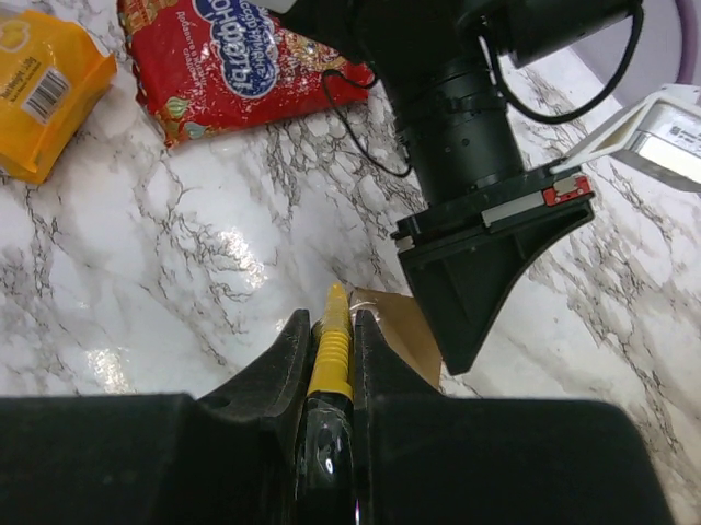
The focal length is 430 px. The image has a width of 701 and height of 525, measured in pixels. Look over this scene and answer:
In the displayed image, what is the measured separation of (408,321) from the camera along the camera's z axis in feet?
1.006

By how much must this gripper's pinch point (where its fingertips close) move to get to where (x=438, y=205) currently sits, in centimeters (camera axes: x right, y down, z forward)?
(4.9, -4.9, 6.6)

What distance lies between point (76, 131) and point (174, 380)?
0.255 meters

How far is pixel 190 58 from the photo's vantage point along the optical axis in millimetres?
394

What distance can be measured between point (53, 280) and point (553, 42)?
1.304 feet

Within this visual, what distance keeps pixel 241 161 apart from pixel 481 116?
266mm

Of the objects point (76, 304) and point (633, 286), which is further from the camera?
point (633, 286)

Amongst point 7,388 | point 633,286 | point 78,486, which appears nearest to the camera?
point 78,486

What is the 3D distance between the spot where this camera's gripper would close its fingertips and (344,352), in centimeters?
3.5

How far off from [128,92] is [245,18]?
138 millimetres

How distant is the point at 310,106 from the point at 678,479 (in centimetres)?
48.2

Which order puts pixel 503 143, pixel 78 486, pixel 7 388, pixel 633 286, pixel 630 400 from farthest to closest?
pixel 633 286 → pixel 630 400 → pixel 7 388 → pixel 503 143 → pixel 78 486

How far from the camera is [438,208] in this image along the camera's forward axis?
0.705ft

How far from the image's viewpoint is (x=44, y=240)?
0.365m

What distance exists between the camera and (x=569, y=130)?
489 mm

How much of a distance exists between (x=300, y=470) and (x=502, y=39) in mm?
218

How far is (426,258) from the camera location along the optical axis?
23.2 cm

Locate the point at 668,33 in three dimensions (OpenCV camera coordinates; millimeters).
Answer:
(332, -244, 448)

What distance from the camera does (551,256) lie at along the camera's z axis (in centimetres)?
43.1

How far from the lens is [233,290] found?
0.374m

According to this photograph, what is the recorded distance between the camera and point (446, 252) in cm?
22.8

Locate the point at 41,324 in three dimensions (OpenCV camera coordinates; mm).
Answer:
(-252, 48, 343)

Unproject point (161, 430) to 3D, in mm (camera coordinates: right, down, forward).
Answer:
(-16, 14, 36)

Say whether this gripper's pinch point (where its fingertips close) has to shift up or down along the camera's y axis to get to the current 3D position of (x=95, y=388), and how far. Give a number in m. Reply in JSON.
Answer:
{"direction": "down", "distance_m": 0.078}

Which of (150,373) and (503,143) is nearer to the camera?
(503,143)

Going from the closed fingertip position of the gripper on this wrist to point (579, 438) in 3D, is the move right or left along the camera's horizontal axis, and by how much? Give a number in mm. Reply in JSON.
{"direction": "right", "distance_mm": 23}

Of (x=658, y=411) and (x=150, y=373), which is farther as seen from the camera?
(x=658, y=411)
